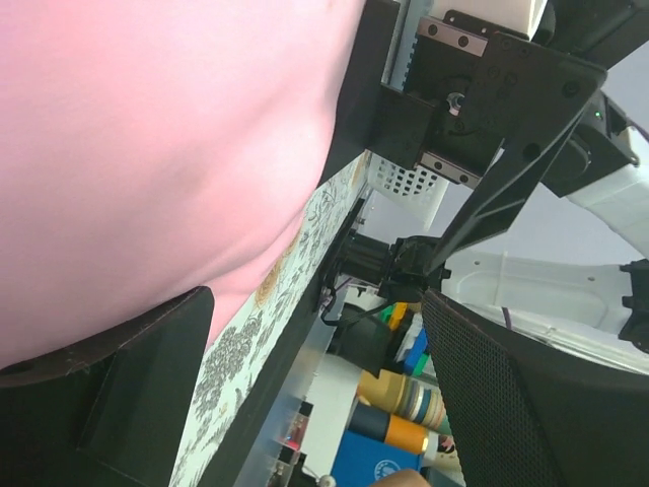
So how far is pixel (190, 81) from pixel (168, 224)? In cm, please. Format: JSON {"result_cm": 4.0}
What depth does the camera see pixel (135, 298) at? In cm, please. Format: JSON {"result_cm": 11.6}
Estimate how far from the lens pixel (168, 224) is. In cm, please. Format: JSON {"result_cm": 11.7}
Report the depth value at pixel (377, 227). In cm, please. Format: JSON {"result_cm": 87.4}
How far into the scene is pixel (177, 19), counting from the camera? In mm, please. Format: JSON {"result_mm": 94}
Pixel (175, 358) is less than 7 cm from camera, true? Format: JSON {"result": false}
